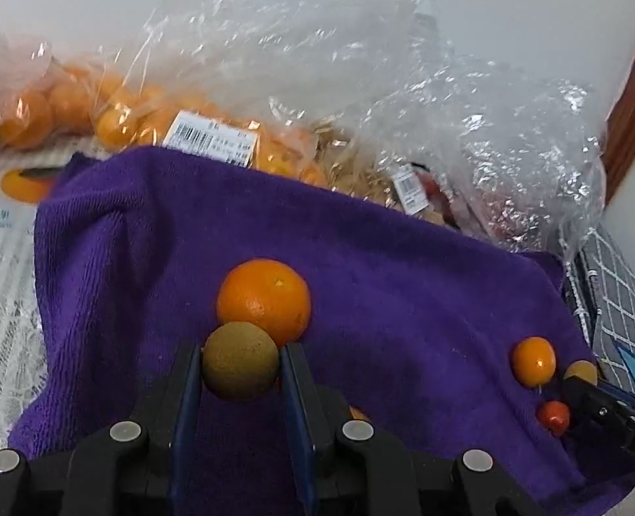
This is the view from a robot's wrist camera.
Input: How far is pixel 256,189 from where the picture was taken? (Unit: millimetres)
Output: Roughly 217 millimetres from the viewpoint.
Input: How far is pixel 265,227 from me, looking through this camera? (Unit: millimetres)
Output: Roughly 223 millimetres from the viewpoint.
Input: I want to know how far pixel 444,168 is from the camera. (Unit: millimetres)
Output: That's 322 millimetres.
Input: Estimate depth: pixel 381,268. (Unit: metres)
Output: I'd estimate 0.259 metres.
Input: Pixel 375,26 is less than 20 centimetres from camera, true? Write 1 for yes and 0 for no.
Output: 0
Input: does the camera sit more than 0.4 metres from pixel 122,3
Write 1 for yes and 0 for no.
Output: 0
